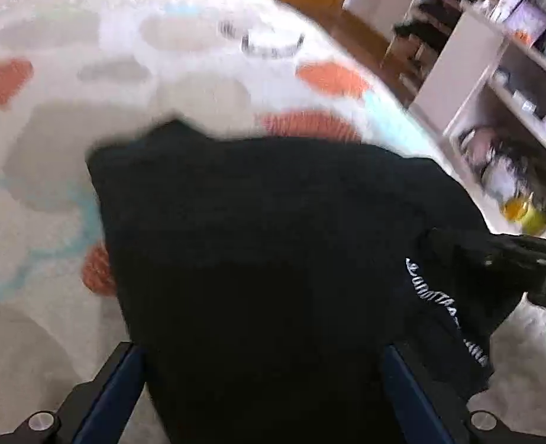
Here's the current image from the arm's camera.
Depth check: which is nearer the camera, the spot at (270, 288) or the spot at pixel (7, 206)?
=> spot at (270, 288)
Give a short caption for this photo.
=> A black piece of fabric lies on a light, spotted surface with gripper jaws around it.
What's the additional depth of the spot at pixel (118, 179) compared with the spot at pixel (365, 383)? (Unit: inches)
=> 2.4
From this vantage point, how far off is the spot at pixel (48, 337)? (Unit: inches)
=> 5.2
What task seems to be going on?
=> A gripper seems to be handling or folding a dark piece of cloth on a patterned surface.
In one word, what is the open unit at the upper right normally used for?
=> Storage
